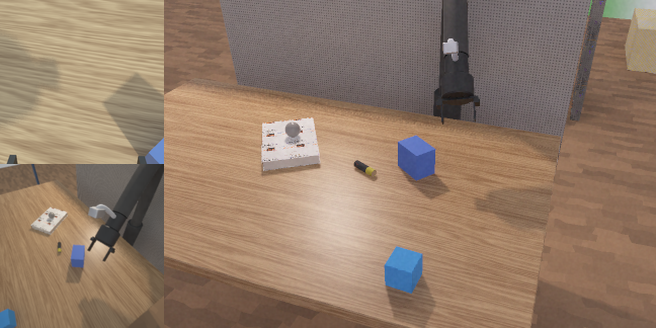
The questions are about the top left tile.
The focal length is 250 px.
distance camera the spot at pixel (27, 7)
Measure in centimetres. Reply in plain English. From the lens, the spot at pixel (27, 7) is about 38.5 centimeters away.
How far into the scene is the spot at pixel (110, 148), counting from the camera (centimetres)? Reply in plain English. The distance from the camera to the spot at pixel (110, 148) is 28.6 centimeters.
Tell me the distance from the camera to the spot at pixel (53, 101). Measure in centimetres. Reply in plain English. The z-distance from the camera to the spot at pixel (53, 101) is 31.9 centimeters.
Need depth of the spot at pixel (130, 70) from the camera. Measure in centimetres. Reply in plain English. The spot at pixel (130, 70) sits 32.0 centimeters from the camera.
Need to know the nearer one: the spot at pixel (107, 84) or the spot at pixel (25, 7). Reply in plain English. In the depth comparison of the spot at pixel (107, 84) and the spot at pixel (25, 7), the closer one is the spot at pixel (107, 84).
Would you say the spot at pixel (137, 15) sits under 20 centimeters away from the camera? no
